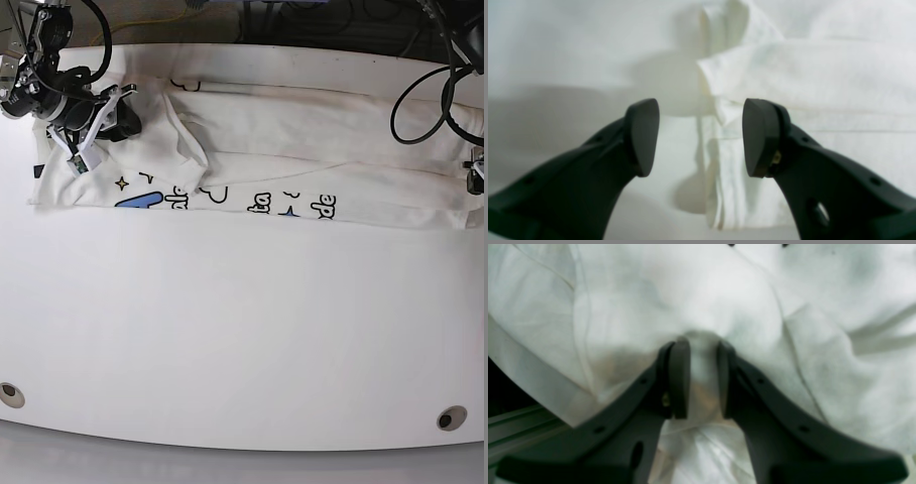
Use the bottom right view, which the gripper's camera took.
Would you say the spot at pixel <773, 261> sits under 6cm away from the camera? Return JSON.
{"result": false}
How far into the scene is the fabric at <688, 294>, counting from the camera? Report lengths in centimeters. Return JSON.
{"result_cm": 11.6}
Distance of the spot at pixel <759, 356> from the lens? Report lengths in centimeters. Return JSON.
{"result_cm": 10.8}
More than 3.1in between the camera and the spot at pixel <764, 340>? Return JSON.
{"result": true}
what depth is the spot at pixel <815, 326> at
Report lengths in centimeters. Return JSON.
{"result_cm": 10.1}
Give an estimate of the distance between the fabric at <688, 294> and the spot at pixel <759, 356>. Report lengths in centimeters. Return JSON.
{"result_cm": 5.9}
